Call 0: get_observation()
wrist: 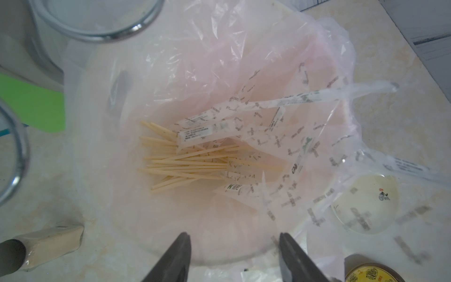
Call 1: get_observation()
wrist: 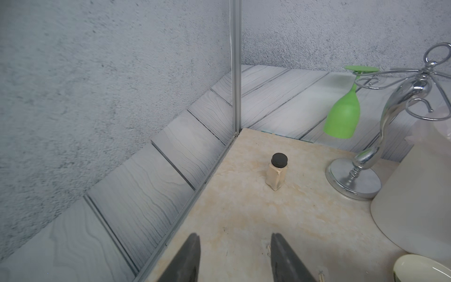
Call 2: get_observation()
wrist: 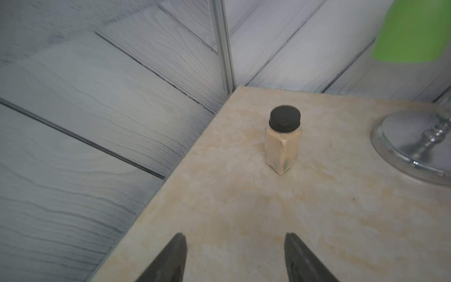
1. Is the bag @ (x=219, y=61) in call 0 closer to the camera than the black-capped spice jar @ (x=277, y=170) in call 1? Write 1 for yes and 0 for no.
1
